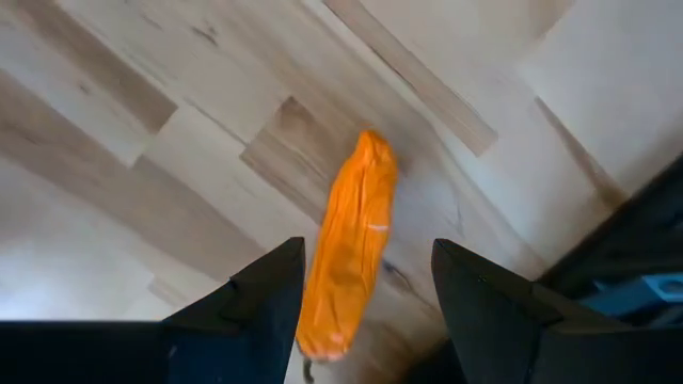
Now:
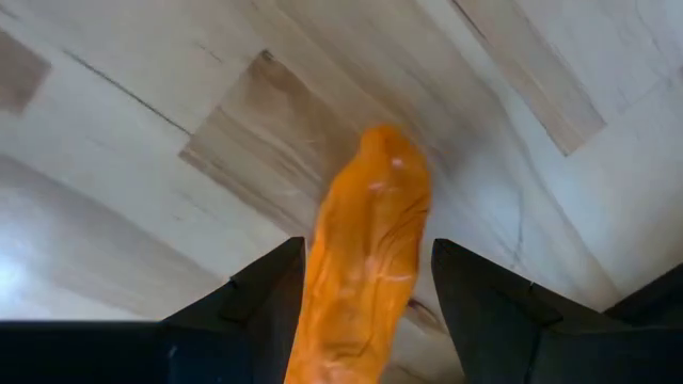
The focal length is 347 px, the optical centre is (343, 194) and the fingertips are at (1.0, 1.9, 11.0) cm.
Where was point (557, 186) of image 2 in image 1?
[477, 176]
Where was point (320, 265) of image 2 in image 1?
[330, 223]
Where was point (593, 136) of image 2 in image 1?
[492, 144]
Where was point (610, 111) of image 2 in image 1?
[499, 127]
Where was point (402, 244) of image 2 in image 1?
[381, 200]
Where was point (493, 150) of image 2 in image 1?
[430, 155]
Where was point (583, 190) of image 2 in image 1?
[495, 181]
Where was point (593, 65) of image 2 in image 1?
[482, 100]
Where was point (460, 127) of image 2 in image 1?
[407, 140]
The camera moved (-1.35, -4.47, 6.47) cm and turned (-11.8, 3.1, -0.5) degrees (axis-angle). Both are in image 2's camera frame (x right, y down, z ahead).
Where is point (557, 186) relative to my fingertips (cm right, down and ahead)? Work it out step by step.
In image 1: (477, 176)
Lens distortion: small
With the camera's turn undone = (477, 176) rotated by (11.8, -3.1, 0.5) degrees = (460, 105)
Shift in x = 460 − 557 = -97 px
Pixels from centre = 460 − 343 = 117 px
Depth = (focal length × move right − pixels from centre × move ahead) ÷ shift = (347 × (-1.35) − 117 × 6.47) ÷ (-97) = (-468.45 − 756.99) ÷ (-97) = -1225.44 ÷ (-97) = 12.6 cm
Right of the camera = (x − centre x) × depth ÷ focal length = (557 − 343) × 12.6 ÷ 347 = 7.8 cm
Down from the camera = (y − centre y) × depth ÷ focal length = (186 − 194) × 12.6 ÷ 347 = -0.3 cm
Offset = (right, down, depth) − fingertips = (7.8, -0.3, 12.6) − (1.0, 1.9, 11.0) = (6.8, -2.2, 1.6) cm
Between the fingers? no
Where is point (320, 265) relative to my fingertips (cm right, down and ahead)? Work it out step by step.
In image 1: (330, 223)
Lens distortion: small
With the camera's turn undone = (330, 223) rotated by (11.8, -3.1, 0.5) degrees = (311, 151)
Shift in y = 151 − 265 = -114 px
Pixels from centre = 151 − 194 = -43 px
Depth = (focal length × move down − pixels from centre × move ahead) ÷ shift = (347 × (-4.47) − (-43) × 6.47) ÷ (-114) = (-1551.09 − (-278.21)) ÷ (-114) = -1272.88 ÷ (-114) = 11.2 cm
Right of the camera = (x − centre x) × depth ÷ focal length = (320 − 343) × 11.2 ÷ 347 = -0.7 cm
Down from the camera = (y − centre y) × depth ÷ focal length = (265 − 194) × 11.2 ÷ 347 = 2.3 cm
Offset = (right, down, depth) − fingertips = (-0.7, 2.3, 11.2) − (1.0, 1.9, 11.0) = (-1.7, 0.4, 0.2) cm
Between the fingers? yes
